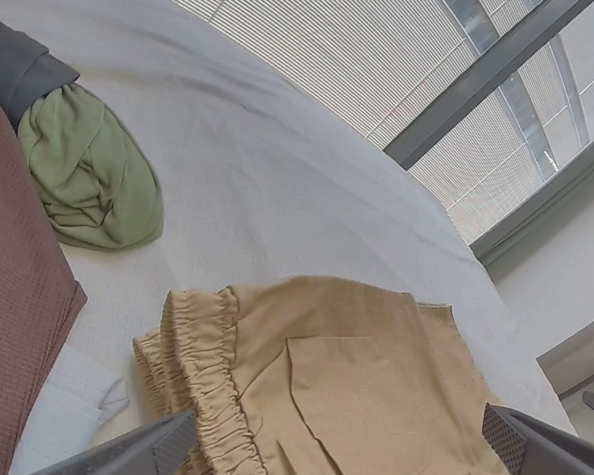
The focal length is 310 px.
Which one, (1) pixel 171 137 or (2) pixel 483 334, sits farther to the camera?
(2) pixel 483 334

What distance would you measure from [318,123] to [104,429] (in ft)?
2.702

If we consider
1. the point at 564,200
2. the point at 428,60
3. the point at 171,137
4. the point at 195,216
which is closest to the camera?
the point at 195,216

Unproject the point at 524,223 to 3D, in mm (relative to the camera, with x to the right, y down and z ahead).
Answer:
(1475, -116, 1682)

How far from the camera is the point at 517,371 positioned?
58.0 cm

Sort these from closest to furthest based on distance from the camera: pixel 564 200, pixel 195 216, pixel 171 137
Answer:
pixel 195 216, pixel 171 137, pixel 564 200

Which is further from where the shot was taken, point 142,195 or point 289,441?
point 142,195

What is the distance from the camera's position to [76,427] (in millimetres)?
106

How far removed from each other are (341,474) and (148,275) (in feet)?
0.567

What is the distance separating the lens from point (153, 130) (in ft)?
0.998

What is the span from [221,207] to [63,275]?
0.166 metres

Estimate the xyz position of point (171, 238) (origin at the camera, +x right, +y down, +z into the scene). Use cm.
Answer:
(-9.8, 0.0, 23.4)

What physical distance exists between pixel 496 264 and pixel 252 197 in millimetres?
2068

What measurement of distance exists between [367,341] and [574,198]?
85.04 inches

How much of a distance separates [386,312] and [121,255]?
0.797 ft

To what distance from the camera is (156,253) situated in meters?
0.216

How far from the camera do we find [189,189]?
0.284 m

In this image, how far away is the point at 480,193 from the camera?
167.2cm

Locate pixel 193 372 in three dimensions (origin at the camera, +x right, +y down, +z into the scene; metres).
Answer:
(-0.046, 0.058, 0.125)

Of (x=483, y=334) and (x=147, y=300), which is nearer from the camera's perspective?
(x=147, y=300)

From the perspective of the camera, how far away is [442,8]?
101.8 centimetres

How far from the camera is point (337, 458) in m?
0.147

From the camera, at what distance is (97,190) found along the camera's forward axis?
0.185 meters
